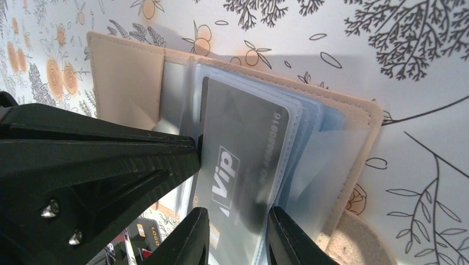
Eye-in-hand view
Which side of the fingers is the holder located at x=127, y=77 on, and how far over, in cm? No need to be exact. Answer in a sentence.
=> Seen from the wrist camera, the holder located at x=127, y=77 is offset from the fingertips by 7 centimeters left.
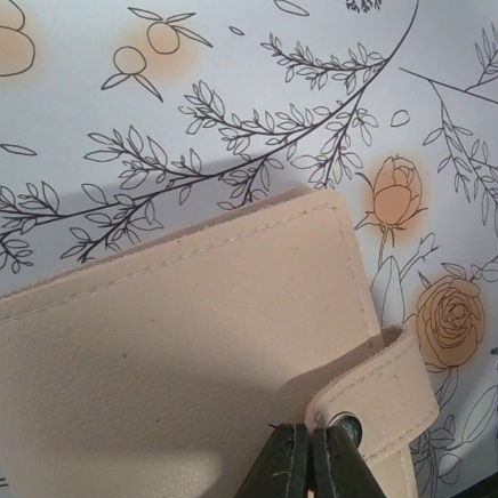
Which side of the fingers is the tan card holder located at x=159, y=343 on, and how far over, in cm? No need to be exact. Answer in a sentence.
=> Seen from the wrist camera, the tan card holder is offset from the fingertips by 3 centimeters left.
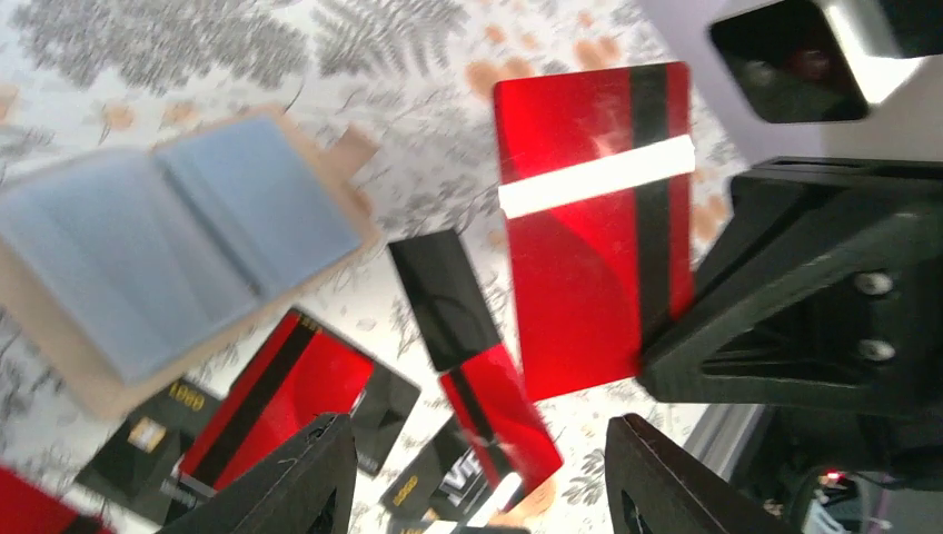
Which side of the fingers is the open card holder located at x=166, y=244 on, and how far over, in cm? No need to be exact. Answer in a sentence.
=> Seen from the wrist camera, the open card holder located at x=166, y=244 is offset from the fingertips by 15 centimeters left.
